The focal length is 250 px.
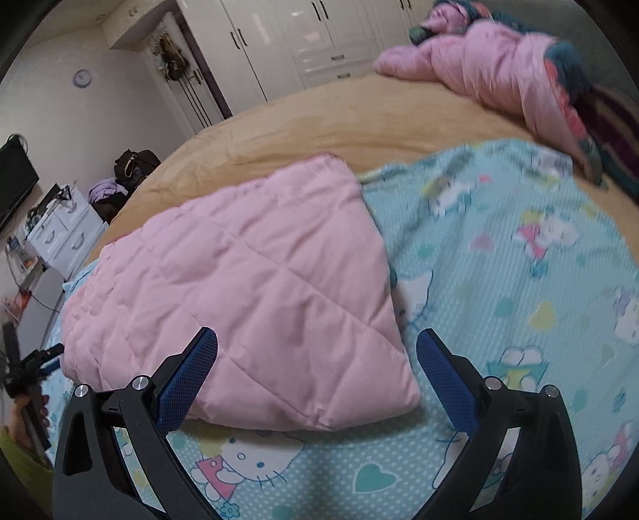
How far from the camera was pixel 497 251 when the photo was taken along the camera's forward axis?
21.0 centimetres

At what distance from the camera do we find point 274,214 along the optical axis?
0.753ft

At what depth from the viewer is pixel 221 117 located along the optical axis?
2.342 meters

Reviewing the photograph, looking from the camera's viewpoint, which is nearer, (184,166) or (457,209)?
(457,209)

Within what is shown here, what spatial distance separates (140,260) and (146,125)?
9.778 feet

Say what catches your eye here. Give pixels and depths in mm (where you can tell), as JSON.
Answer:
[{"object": "tan bedspread", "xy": [359, 119], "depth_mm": 578}, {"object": "crumpled pink duvet", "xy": [499, 67]}, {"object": "sheet", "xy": [519, 280], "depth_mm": 180}]

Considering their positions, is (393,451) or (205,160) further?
(205,160)

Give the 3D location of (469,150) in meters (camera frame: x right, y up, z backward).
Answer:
(0.260, 0.193, -0.333)

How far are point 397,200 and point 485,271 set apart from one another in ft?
0.489

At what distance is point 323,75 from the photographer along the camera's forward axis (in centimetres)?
183.9

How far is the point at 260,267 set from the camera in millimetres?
183

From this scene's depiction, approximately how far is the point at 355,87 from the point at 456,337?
1176 millimetres

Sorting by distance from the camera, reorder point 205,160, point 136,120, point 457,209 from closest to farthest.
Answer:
point 457,209, point 205,160, point 136,120

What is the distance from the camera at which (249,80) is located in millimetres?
1848

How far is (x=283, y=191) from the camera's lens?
26.3 centimetres

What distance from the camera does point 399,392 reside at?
0.419 ft

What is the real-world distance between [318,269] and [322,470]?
15.8 cm

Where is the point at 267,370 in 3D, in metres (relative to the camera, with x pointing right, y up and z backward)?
(-0.032, -0.068, -0.141)
